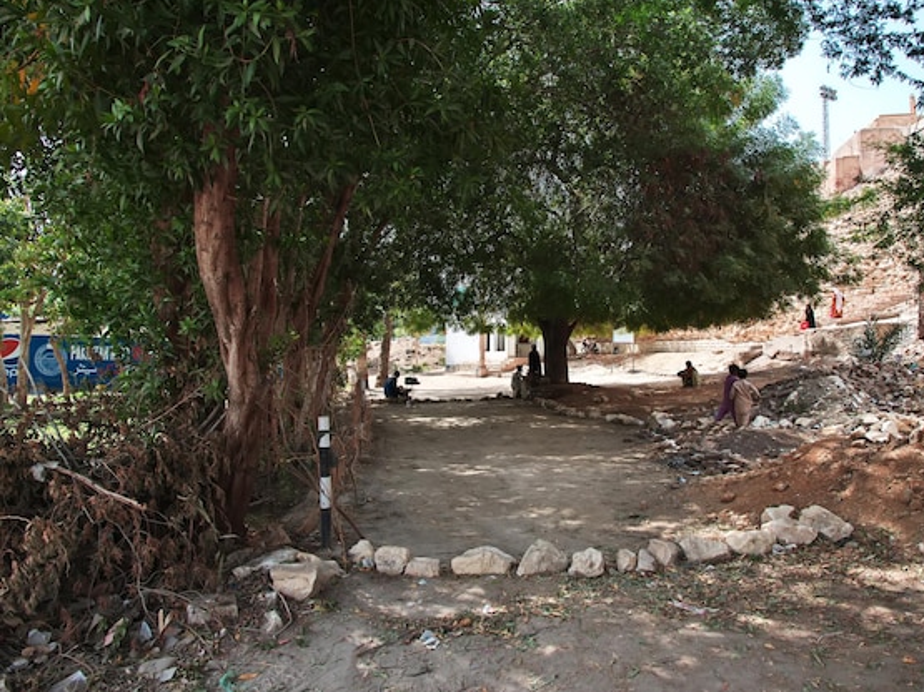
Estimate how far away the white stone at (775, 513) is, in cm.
560.9
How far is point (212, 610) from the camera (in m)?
3.91
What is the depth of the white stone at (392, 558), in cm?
471.1
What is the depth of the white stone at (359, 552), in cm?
484.8
